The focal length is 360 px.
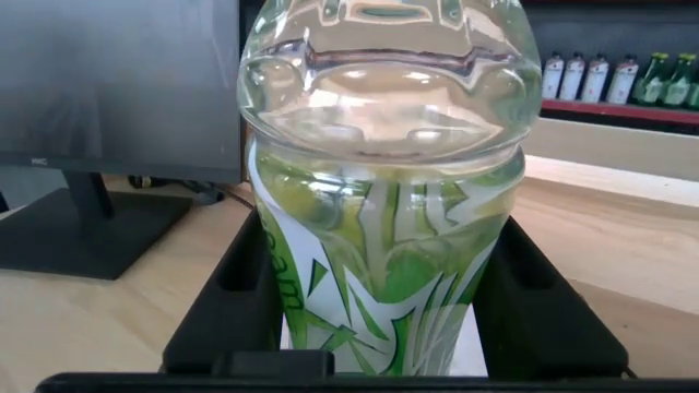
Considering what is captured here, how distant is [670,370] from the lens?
11.92 inches

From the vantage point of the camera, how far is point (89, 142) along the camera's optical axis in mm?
410

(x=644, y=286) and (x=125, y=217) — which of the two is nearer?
(x=644, y=286)

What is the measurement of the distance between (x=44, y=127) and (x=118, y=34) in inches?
5.80

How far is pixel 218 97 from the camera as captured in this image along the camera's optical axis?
14.55 inches

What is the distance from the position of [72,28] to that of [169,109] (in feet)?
0.444

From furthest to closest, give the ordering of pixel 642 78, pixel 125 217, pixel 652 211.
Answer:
pixel 642 78 > pixel 125 217 > pixel 652 211

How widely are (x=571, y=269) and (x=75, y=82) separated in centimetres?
59.7

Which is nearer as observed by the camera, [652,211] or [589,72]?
[652,211]

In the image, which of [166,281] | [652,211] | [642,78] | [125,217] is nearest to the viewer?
[652,211]

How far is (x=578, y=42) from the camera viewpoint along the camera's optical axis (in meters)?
1.346

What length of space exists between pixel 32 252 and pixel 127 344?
0.717 feet

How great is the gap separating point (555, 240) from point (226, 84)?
0.396 metres

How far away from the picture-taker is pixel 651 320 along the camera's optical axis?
35.0 centimetres

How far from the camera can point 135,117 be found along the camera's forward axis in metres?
0.394

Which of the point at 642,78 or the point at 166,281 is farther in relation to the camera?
the point at 642,78

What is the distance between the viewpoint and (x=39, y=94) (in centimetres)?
40.3

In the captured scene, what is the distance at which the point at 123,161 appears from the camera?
1.341ft

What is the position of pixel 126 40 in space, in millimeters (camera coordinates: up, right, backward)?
(164, -235, -377)

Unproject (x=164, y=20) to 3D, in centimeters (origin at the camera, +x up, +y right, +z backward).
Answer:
(18.0, -18.8, -36.6)

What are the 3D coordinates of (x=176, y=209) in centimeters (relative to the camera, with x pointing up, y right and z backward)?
(-2.2, -24.7, -51.5)

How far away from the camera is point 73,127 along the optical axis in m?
0.408

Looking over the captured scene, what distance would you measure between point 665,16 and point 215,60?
1561 mm
